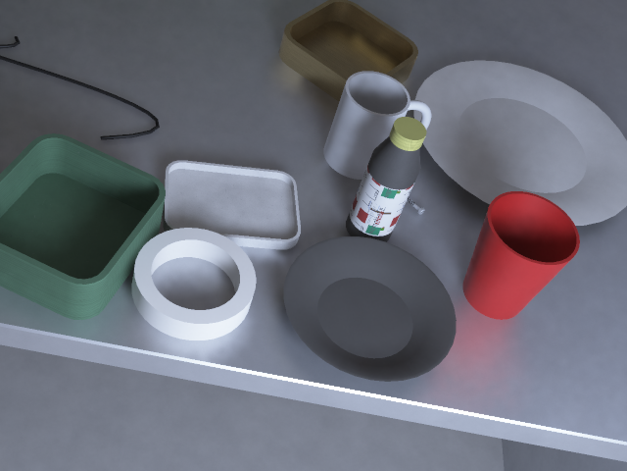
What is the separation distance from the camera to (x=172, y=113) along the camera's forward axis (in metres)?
0.961

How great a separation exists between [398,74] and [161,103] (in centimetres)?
26.9

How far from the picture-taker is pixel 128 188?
2.778 ft

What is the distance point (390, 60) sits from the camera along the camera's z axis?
3.622ft

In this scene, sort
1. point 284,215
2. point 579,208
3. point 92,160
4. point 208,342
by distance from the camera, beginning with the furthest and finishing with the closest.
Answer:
point 579,208 → point 284,215 → point 92,160 → point 208,342

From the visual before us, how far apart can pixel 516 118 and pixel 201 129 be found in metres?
0.373

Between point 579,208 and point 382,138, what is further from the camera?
point 579,208

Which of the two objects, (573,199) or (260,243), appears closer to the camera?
(260,243)

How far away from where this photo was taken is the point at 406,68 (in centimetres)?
106.3

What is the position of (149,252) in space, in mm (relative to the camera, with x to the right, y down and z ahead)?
(-140, 15, 805)

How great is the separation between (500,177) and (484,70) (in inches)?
6.78

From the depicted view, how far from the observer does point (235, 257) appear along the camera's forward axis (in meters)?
0.824

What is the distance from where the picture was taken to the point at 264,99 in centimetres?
100.9

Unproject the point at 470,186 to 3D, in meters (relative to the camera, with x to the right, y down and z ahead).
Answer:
(0.162, -0.050, 0.975)

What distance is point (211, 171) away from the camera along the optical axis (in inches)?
36.00

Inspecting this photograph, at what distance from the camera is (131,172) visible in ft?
2.726

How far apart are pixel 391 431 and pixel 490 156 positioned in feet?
3.213
